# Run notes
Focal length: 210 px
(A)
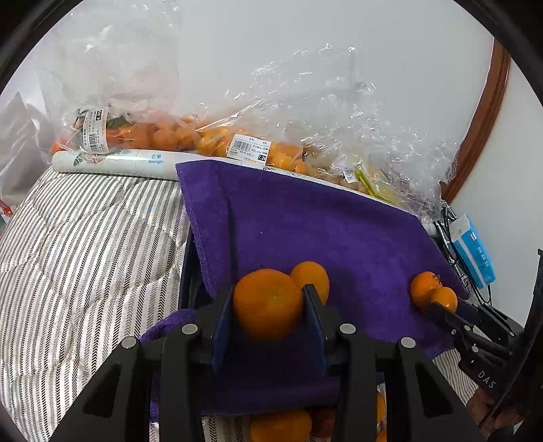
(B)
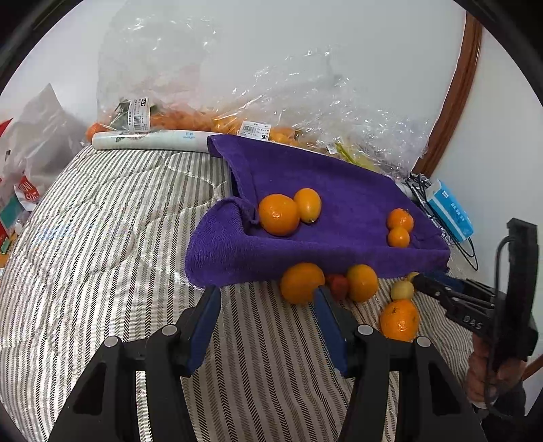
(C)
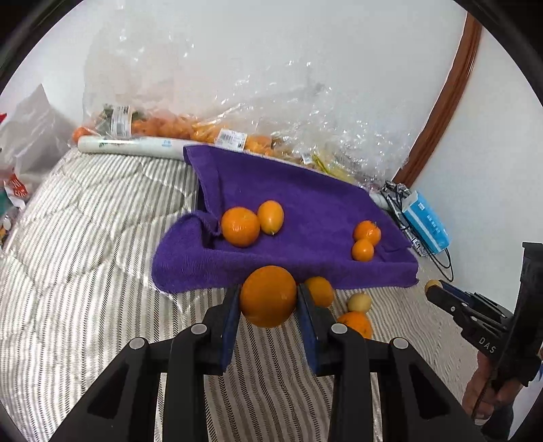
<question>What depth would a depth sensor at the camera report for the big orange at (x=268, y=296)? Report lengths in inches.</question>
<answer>4.0 inches.</answer>
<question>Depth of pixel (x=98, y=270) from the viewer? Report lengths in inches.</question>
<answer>That's 5.6 inches.</answer>
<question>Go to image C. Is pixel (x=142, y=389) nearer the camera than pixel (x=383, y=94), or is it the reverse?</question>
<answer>Pixel (x=142, y=389) is nearer.</answer>
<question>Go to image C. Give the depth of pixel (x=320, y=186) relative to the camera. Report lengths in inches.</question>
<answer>About 14.6 inches.</answer>
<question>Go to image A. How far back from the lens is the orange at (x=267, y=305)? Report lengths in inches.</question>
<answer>That's 3.9 inches.</answer>
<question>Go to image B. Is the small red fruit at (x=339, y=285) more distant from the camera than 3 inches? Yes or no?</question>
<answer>yes</answer>
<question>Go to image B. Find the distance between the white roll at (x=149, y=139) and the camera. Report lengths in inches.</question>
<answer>That's 10.0 inches.</answer>
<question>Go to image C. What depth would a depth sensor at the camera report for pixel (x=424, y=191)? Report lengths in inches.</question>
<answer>23.3 inches or so.</answer>
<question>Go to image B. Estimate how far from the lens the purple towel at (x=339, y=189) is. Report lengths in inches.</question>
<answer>The purple towel at (x=339, y=189) sits about 12.6 inches away.</answer>
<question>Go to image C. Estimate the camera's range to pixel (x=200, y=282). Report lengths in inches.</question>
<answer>Looks like 6.7 inches.</answer>
